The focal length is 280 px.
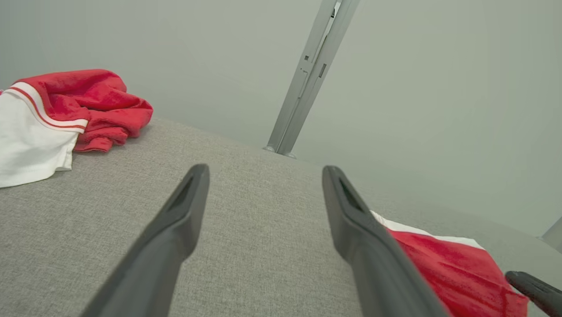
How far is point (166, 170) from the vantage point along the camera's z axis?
0.321 m

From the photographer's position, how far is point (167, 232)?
72 millimetres

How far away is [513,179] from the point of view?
2.964 ft

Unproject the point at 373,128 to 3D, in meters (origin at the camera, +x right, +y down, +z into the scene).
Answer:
(0.253, -0.082, 0.801)

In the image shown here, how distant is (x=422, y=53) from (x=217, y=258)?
0.708 meters

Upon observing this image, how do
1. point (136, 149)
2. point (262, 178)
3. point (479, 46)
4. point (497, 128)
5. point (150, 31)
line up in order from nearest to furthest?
point (136, 149)
point (262, 178)
point (150, 31)
point (479, 46)
point (497, 128)

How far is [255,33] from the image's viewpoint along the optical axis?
0.671 m

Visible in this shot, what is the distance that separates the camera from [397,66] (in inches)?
28.60

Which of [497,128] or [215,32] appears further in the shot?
[497,128]

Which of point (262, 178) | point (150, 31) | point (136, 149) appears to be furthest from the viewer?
point (150, 31)

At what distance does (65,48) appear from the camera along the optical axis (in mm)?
649

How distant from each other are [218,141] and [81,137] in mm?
199

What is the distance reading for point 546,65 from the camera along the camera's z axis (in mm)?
746

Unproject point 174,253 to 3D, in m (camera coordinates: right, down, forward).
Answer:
(-0.028, 0.025, 0.072)

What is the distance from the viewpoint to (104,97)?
33.9cm

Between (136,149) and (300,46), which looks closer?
(136,149)

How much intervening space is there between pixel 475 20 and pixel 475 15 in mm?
10

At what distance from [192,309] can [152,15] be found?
2.185 ft

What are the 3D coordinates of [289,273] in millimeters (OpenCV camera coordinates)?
(8, 106, 262)

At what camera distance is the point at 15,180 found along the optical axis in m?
0.229

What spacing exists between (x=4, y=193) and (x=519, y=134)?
110.3 centimetres

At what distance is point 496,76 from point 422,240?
0.667m

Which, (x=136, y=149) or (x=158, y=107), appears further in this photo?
(x=158, y=107)
